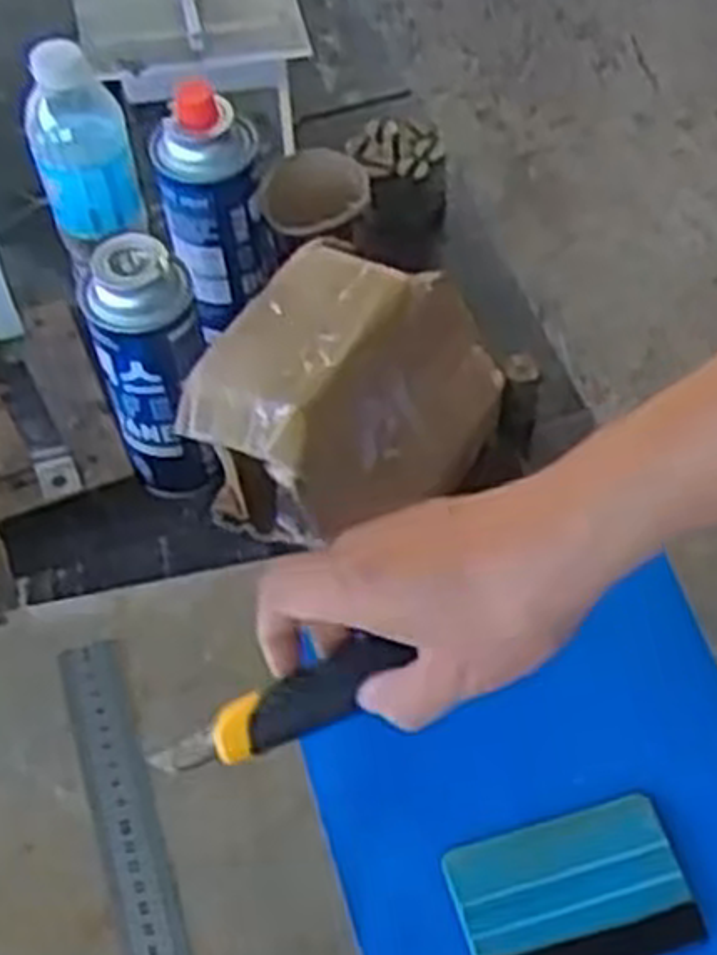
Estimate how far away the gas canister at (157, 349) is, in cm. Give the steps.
Edges: (119, 234), (184, 497)
Real span ≈ 16.8 cm
Span in the image = √((184 - 119)² + (497 - 234)²) = 271 px
Focal length ≈ 1330 px
Distance from the camera = focal length · real span / span in the image = 1330 · 16.8 / 271 = 82.5 cm
